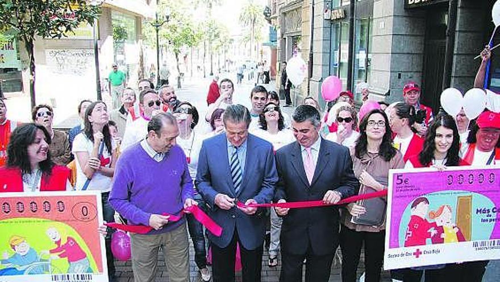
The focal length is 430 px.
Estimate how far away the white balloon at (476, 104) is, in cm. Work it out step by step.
Endpoints: (474, 88), (474, 118)
Physical size ~ 36.8 cm
Size in the image = 118 - 88 = 30 px
Depth = focal length * physical size / size in the image = 430 * 36.8 / 30 = 527.5 cm
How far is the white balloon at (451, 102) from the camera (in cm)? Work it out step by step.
Endpoints: (453, 88), (453, 117)
Physical size ~ 36.6 cm
Size in the image = 117 - 88 = 29 px
Depth = focal length * physical size / size in the image = 430 * 36.6 / 29 = 542.7 cm
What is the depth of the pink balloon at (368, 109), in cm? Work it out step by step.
Endpoints: (358, 117), (379, 104)
Physical size ~ 39.0 cm
Size in the image = sqrt((379 - 358)**2 + (117 - 104)**2) = 25 px
Depth = focal length * physical size / size in the image = 430 * 39.0 / 25 = 670.8 cm
